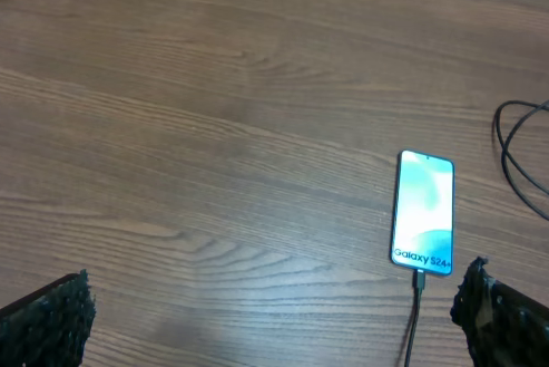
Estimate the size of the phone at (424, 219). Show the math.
Real size ≈ 15.4 cm
Opposite edges: (421, 269), (428, 155)
Apparent size = sqrt((428 - 421)^2 + (269 - 155)^2) = 114 px
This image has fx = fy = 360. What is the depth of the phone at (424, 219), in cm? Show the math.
Distance from the camera = focal length * real size / apparent size = 360 * 15.4 / 114 = 48.6 cm
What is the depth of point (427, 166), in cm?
48.8
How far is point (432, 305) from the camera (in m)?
0.423
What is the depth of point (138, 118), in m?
0.484
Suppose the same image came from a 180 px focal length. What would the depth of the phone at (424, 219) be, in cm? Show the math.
Distance from the camera = focal length * real size / apparent size = 180 * 15.4 / 114 = 24.3 cm
